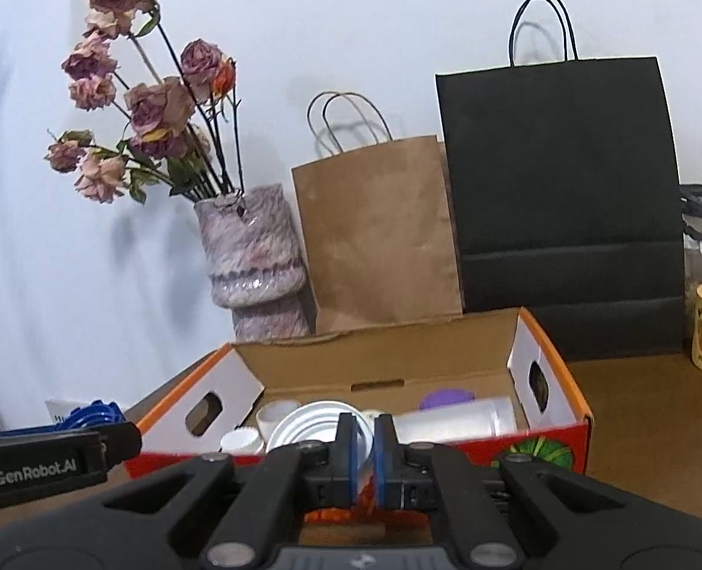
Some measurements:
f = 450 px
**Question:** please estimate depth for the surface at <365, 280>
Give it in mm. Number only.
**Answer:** 561

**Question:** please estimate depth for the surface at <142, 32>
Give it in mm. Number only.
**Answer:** 362

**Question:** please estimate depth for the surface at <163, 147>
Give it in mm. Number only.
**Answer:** 470

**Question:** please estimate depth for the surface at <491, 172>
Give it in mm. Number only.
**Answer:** 441

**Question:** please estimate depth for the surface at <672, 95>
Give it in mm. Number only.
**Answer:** 426

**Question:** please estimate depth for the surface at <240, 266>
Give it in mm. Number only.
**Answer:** 551

